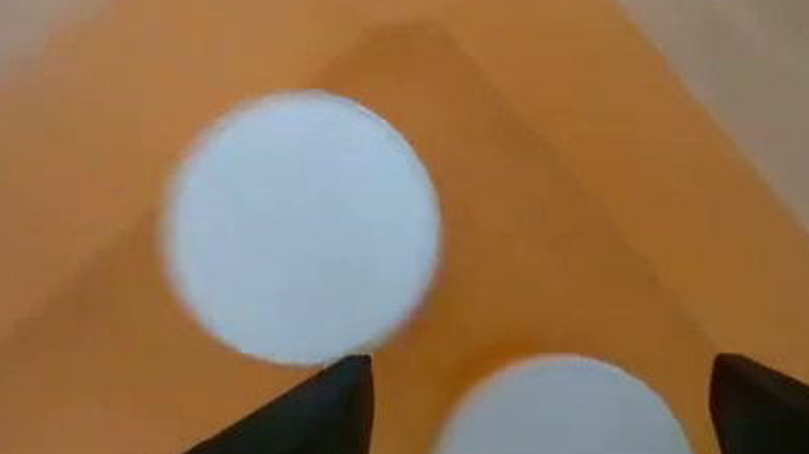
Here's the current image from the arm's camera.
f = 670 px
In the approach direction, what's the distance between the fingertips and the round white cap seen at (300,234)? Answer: Approximately 0.007 meters.
